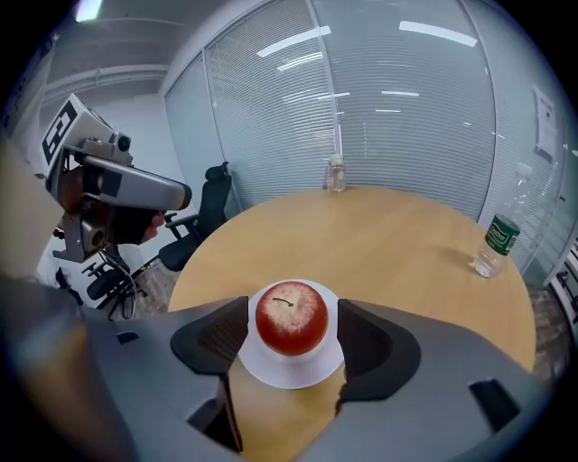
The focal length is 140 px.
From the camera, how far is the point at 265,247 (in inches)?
13.07

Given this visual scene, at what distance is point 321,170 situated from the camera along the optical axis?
2.866ft

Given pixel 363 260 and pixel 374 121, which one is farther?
pixel 374 121

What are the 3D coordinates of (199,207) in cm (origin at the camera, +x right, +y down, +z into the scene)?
(-136.7, -36.1, 181.5)

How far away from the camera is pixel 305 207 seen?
0.528 meters

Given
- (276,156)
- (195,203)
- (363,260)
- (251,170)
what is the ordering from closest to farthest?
(363,260) → (276,156) → (251,170) → (195,203)

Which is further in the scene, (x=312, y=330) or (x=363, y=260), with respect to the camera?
(x=363, y=260)

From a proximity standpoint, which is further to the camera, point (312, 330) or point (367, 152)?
point (367, 152)

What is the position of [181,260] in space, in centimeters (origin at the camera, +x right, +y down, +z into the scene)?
(-73.3, 19.9, 77.4)

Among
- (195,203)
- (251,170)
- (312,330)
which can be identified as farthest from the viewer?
(195,203)

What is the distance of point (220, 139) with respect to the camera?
41.81 inches

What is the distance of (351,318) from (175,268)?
3.506 ft

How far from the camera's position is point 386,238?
0.287m

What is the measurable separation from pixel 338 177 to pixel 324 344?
662mm

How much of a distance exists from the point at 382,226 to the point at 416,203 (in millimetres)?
291

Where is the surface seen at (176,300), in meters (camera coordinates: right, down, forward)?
(-0.229, 0.141, 0.210)

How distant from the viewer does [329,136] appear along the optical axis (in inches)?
28.93

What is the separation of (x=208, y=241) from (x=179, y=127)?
195.2 centimetres

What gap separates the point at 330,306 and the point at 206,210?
1318mm

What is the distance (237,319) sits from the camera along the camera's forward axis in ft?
0.244

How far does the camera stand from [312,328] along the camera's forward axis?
0.105 meters

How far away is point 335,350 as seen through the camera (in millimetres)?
121

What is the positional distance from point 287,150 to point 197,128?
113.8 centimetres
